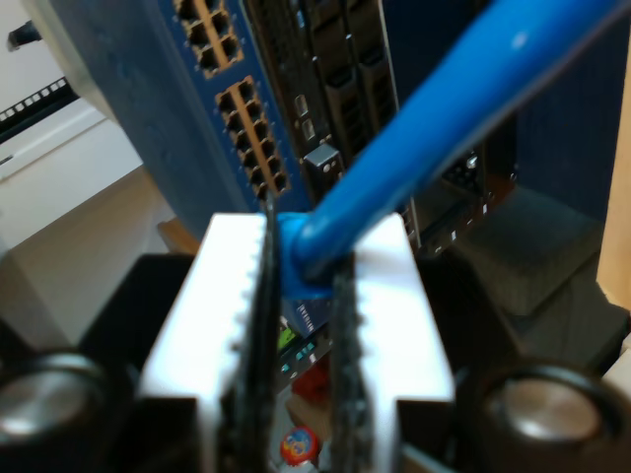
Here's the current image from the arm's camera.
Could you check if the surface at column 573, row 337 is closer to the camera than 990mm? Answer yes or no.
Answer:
no
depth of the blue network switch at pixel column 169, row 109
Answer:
385mm
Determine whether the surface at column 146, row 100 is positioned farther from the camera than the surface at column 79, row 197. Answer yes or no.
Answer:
no
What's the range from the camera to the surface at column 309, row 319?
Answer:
484mm
